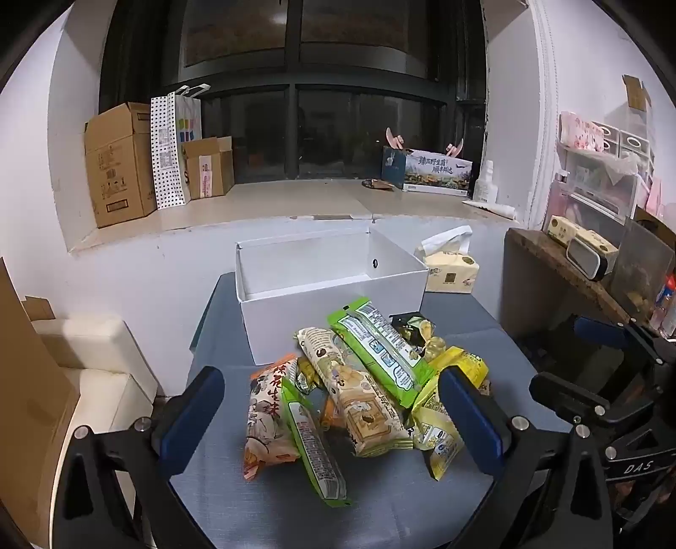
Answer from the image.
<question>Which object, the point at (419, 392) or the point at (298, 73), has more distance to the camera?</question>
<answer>point at (298, 73)</answer>
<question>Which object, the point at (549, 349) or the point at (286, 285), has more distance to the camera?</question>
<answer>point at (549, 349)</answer>
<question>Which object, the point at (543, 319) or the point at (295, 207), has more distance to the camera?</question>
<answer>point at (543, 319)</answer>
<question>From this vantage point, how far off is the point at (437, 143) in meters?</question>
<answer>1.02</answer>
